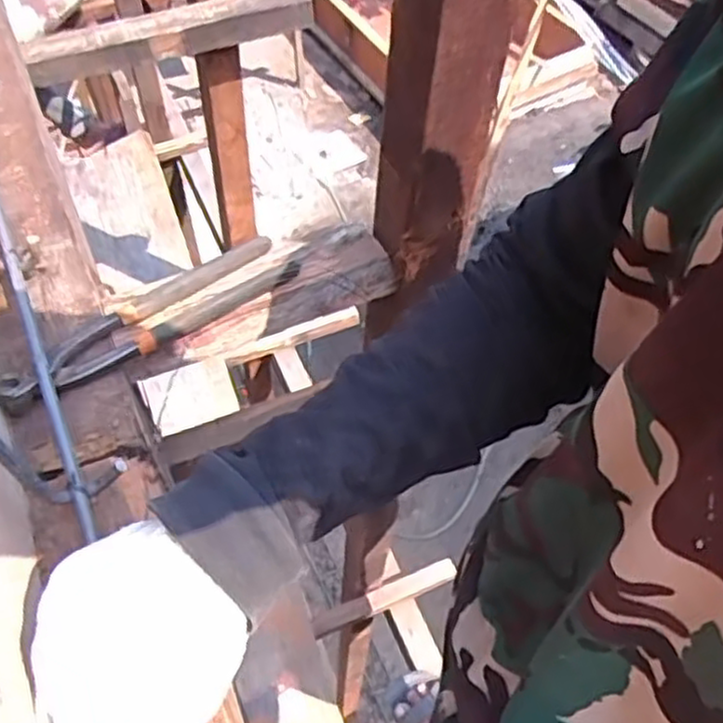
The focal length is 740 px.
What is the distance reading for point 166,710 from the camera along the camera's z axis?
33.7 cm

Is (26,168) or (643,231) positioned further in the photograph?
(26,168)

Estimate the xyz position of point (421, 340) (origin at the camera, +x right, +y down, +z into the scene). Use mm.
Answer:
(31, -11, 378)

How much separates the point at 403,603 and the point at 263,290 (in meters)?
0.89

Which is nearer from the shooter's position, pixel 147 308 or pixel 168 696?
pixel 168 696

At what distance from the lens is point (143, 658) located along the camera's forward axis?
34.3cm

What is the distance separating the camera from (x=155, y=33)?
930 mm

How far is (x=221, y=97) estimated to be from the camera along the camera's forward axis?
1.08 meters

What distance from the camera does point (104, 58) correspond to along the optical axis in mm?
930

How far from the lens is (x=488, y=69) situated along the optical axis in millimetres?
430

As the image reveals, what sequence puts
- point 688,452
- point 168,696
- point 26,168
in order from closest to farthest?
point 688,452, point 168,696, point 26,168

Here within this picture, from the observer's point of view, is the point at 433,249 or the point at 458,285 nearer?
the point at 458,285

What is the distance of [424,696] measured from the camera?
123.7cm

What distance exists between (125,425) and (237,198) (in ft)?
2.76

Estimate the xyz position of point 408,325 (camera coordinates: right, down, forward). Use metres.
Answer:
(0.024, -0.019, 0.387)

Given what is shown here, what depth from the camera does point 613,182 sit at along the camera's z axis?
12.83 inches

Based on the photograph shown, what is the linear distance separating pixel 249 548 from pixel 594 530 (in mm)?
148

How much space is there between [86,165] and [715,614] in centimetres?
182.5

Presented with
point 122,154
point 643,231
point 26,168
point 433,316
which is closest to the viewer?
point 643,231

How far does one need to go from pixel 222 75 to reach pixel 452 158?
2.227 ft

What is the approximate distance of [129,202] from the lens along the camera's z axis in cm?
173.1

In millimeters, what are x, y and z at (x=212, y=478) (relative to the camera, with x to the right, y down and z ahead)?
(-69, 54, 342)

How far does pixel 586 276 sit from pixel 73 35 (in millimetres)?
823
